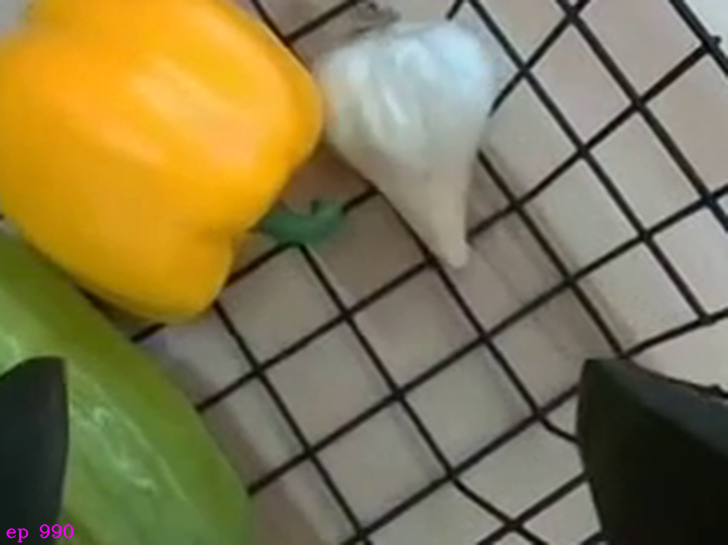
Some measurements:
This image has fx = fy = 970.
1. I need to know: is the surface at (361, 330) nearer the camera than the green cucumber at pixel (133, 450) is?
No
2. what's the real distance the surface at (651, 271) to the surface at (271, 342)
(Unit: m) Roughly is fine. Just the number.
0.11
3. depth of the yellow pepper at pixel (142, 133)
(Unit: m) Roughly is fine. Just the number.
0.20
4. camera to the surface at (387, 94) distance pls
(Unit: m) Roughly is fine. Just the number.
0.24
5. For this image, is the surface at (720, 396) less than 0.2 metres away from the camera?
No
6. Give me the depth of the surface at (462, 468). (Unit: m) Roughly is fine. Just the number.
0.27
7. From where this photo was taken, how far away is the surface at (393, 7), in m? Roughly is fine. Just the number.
0.29
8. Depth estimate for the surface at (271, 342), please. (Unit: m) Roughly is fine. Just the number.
0.27
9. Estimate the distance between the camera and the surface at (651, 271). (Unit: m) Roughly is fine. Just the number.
0.28
